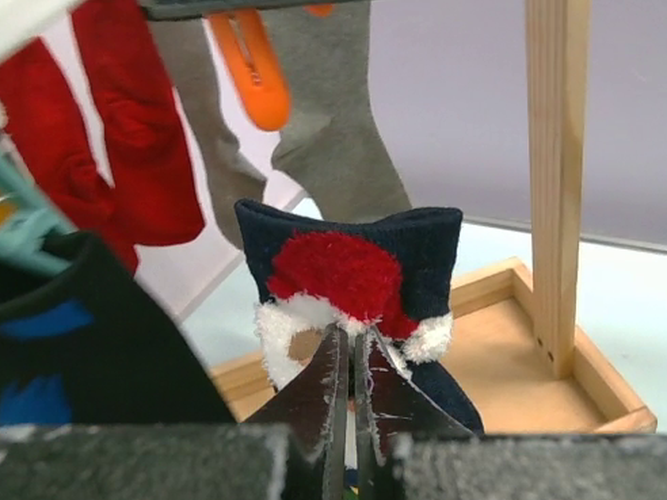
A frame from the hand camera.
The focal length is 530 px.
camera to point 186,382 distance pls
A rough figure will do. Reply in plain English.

It's about 23 cm away.

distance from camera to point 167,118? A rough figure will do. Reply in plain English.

I'd estimate 43 cm.

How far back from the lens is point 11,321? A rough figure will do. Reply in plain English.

I'd say 17 cm.

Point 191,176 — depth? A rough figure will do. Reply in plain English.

Maybe 48 cm.

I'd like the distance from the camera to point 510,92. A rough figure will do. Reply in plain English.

Somewhere near 65 cm.

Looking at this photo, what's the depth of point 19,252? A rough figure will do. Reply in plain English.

That's 17 cm.

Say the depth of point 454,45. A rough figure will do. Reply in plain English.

66 cm.

